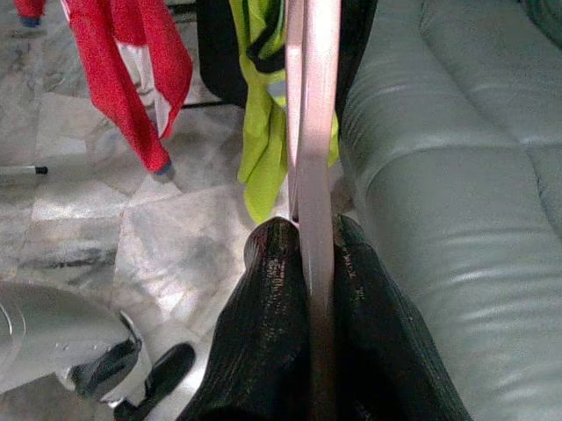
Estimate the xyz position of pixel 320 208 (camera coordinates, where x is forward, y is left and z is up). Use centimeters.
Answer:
(7.0, -0.8, 0.0)

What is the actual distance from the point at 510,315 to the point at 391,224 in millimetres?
188

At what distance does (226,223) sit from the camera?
95.8 cm

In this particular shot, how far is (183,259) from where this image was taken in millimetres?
902

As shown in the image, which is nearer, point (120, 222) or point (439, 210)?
point (439, 210)

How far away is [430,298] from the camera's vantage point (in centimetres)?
44.2

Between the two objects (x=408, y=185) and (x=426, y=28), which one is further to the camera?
(x=426, y=28)

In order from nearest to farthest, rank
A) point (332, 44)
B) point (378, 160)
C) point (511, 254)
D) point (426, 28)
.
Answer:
point (332, 44) < point (511, 254) < point (378, 160) < point (426, 28)

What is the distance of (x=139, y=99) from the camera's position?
29.02 inches

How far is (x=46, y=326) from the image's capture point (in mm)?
315

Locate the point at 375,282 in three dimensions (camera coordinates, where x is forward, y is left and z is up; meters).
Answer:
(0.064, -0.017, -0.013)

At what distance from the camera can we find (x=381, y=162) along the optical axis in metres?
0.581

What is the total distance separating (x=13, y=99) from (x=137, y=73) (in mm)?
1009

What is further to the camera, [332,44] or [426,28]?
[426,28]

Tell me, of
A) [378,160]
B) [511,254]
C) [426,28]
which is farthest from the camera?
[426,28]

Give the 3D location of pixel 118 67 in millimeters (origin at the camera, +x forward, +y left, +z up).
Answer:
(673, 304, 268)

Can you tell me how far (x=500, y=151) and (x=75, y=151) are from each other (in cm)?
120.3

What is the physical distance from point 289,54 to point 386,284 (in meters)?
0.094

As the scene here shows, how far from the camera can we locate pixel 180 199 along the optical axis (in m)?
1.016

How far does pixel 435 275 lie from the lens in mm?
447

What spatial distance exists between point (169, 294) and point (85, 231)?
0.334 meters

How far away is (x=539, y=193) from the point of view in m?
0.522

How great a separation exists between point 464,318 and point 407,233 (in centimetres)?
13.1
